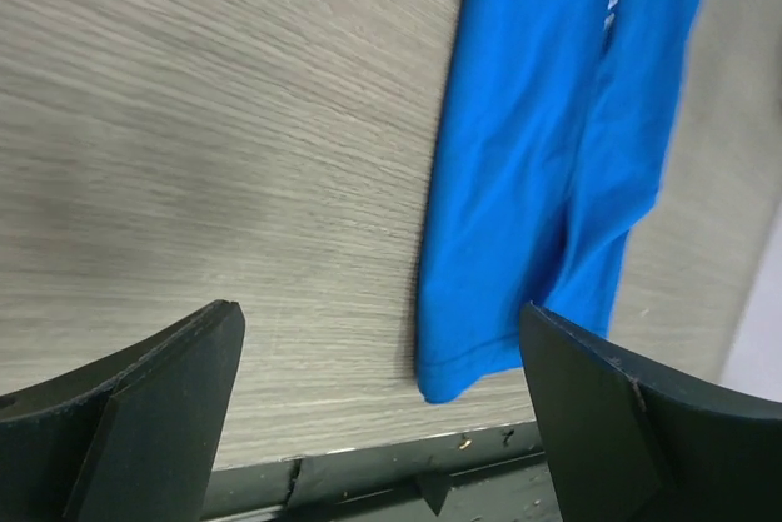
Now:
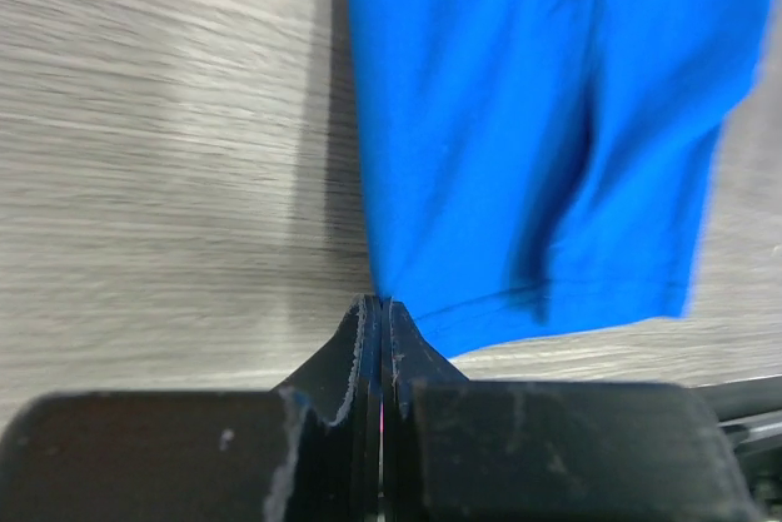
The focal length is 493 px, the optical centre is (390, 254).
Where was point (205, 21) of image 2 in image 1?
[341, 165]
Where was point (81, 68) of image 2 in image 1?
[267, 195]
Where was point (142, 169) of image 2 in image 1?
[288, 261]
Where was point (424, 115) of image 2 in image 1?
[458, 229]
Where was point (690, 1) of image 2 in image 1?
[612, 153]
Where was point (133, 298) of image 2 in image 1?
[265, 349]
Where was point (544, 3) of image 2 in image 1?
[532, 155]
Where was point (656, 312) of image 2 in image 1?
hidden
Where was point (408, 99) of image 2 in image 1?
[451, 219]
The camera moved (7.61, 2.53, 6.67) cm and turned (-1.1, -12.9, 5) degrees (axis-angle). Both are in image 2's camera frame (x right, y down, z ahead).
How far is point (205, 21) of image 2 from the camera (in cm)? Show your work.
In image 1: (341, 165)
Lens distortion: small
Without the rotation = (341, 165) rotated by (1.1, 12.9, -5) degrees = (444, 155)
Shift in x = 444 - 205 = 239 px
Pixels from centre = 444 - 390 = 54 px
Depth = (focal length * move right - pixels from centre * move ahead) / shift = (493 * 7.61 - 54 * 6.67) / 239 = (3751.73 - 360.18) / 239 = 3391.55 / 239 = 14.2 cm
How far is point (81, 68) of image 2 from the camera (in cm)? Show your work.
In image 1: (267, 195)
Lens distortion: small
Without the rotation = (267, 195) rotated by (1.1, 12.9, -5) degrees = (375, 193)
Shift in x = 375 - 81 = 294 px
Pixels from centre = 375 - 390 = -15 px
Depth = (focal length * move right - pixels from centre * move ahead) / shift = (493 * 7.61 - (-15) * 6.67) / 294 = (3751.73 - (-100.05)) / 294 = 3851.78 / 294 = 13.1 cm
